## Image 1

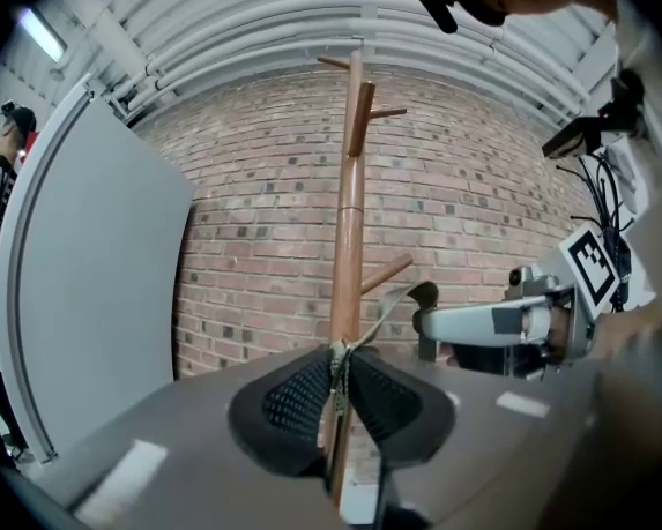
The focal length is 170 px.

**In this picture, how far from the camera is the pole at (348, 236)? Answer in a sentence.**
I'd estimate 0.186 m.

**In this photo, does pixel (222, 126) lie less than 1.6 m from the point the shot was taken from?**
yep

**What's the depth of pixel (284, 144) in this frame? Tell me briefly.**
0.625 m or so.

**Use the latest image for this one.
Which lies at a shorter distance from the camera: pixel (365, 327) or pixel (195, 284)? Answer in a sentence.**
Pixel (365, 327) is nearer.

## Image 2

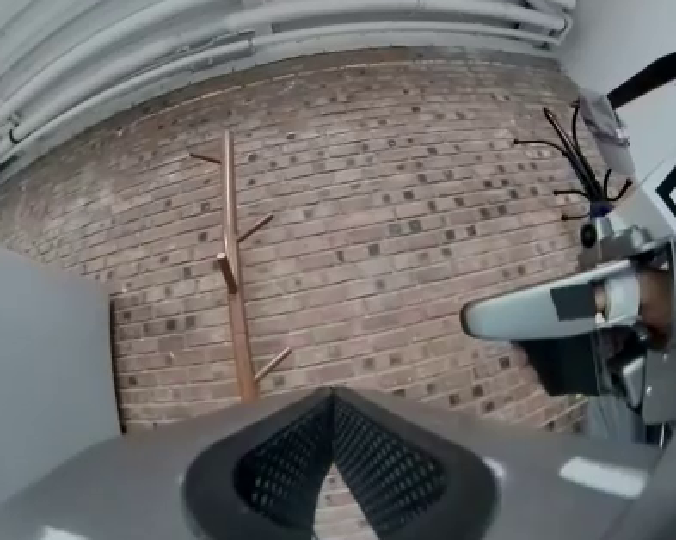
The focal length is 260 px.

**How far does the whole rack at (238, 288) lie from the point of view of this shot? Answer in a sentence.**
Its depth is about 0.478 m.

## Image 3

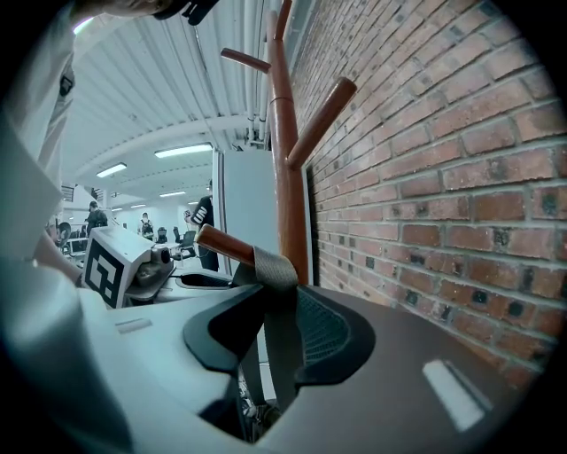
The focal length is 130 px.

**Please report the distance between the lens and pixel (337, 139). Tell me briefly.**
About 0.524 m.

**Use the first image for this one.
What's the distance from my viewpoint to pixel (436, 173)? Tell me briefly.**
0.543 m from the camera.

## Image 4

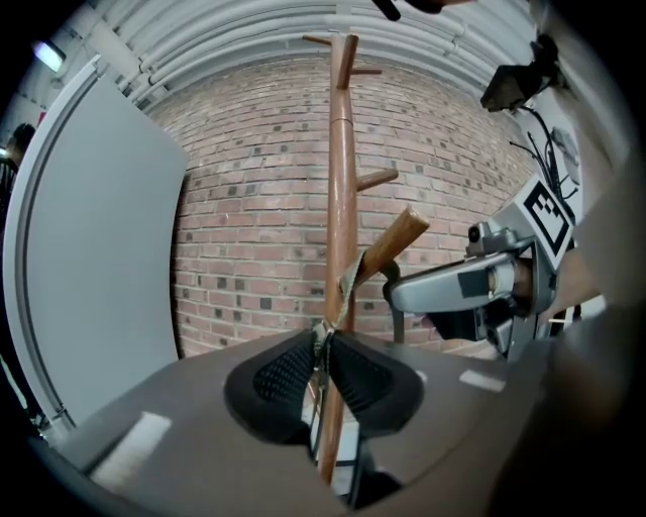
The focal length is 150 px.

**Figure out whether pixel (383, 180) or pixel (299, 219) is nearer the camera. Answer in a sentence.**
That would be pixel (383, 180).

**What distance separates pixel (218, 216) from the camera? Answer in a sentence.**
That's 0.506 m.

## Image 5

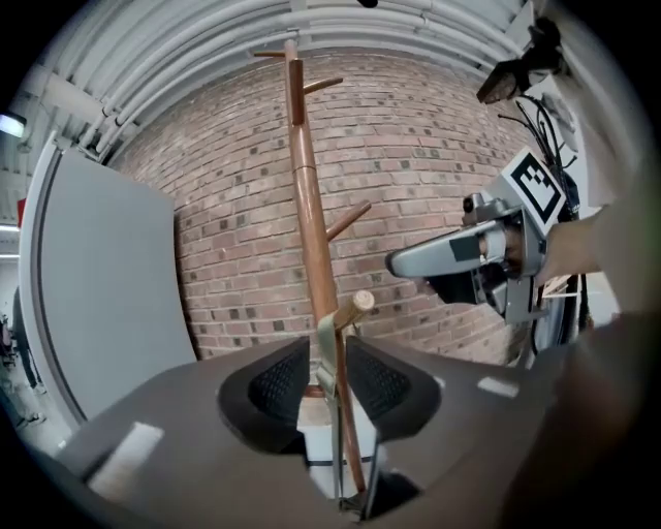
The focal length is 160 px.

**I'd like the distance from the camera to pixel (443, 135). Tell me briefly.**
0.497 m.

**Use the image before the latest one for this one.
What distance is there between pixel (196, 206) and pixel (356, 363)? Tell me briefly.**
Roughly 0.751 m in a straight line.

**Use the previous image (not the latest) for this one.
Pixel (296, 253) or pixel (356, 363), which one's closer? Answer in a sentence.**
Pixel (356, 363) is closer.

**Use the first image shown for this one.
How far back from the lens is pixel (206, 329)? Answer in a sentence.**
The depth is 0.542 m.

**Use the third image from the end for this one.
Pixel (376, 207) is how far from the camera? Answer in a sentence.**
Pixel (376, 207) sits about 0.382 m away.

